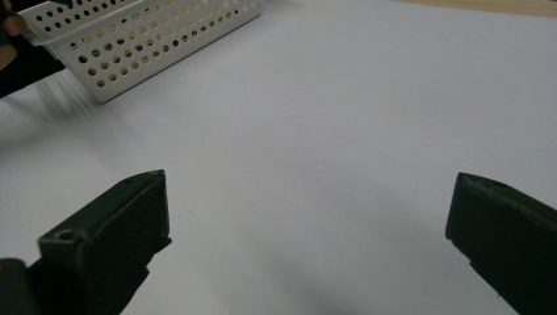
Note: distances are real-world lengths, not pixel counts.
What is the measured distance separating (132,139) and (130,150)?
0.63 inches

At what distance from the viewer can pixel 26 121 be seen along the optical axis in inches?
14.07

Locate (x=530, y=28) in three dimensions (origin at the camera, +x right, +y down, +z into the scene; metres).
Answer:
(0.243, -0.125, 0.274)

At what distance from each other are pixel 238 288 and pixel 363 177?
108 mm

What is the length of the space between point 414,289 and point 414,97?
16.0 cm

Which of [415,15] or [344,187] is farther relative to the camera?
[415,15]

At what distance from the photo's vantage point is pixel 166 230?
3.34 inches

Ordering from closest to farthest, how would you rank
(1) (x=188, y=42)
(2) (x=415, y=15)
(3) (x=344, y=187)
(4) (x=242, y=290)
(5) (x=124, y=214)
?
(5) (x=124, y=214)
(4) (x=242, y=290)
(3) (x=344, y=187)
(2) (x=415, y=15)
(1) (x=188, y=42)

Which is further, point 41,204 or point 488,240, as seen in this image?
point 41,204

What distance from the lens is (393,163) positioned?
20.1cm

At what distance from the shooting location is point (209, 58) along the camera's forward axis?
14.82 inches

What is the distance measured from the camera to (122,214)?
66 mm

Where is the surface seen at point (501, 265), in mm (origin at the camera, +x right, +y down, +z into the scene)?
(55, 27, 70)

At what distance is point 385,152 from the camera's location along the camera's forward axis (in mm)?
209

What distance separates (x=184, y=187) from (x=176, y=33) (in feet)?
0.78

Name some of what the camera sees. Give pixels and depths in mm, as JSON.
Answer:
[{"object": "basket", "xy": [143, 40], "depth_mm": 344}]

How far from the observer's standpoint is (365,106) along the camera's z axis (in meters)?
0.25

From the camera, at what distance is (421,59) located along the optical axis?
0.912 feet
